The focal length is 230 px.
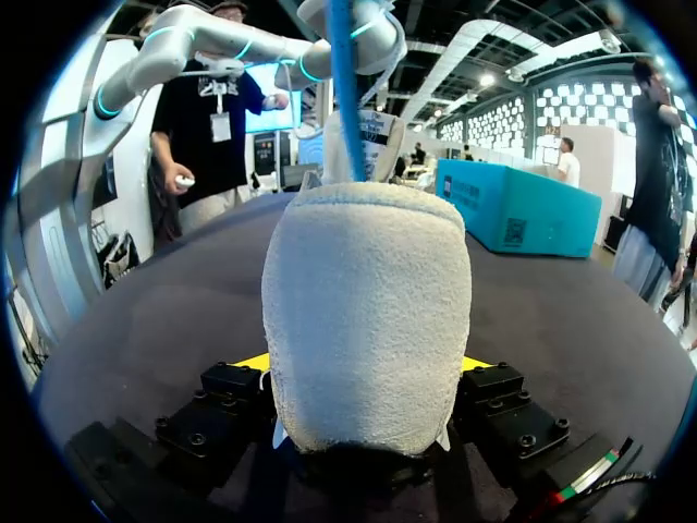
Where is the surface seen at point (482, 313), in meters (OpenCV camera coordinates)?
(0.116, 0.044, 0.199)

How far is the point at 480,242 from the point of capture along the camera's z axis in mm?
367

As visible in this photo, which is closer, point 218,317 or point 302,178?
point 218,317

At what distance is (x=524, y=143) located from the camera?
15.824ft

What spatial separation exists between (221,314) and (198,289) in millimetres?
74

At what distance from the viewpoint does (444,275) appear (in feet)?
0.18

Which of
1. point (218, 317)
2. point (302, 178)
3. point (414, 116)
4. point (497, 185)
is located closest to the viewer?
point (218, 317)

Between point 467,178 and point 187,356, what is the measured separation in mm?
513

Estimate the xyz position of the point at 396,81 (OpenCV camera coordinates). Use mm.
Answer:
(1054, -5956, 5483)

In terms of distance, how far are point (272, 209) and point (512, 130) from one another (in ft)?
25.34

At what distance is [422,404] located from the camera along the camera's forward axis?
0.05m

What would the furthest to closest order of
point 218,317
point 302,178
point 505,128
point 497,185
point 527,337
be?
point 505,128 > point 302,178 > point 497,185 > point 218,317 > point 527,337

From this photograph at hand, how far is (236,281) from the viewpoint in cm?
24.6

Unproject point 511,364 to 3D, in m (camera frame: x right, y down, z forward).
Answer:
(0.114, 0.075, 0.139)

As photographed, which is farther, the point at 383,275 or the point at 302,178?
the point at 302,178

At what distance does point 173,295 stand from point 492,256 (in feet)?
1.48

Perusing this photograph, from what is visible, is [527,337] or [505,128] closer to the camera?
[527,337]

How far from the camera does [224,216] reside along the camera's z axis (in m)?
0.55

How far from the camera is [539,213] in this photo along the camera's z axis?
0.955ft

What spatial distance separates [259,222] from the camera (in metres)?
0.47

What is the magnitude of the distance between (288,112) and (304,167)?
1.17 meters

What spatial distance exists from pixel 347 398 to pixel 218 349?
6.16 inches

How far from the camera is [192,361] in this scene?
13.4 centimetres
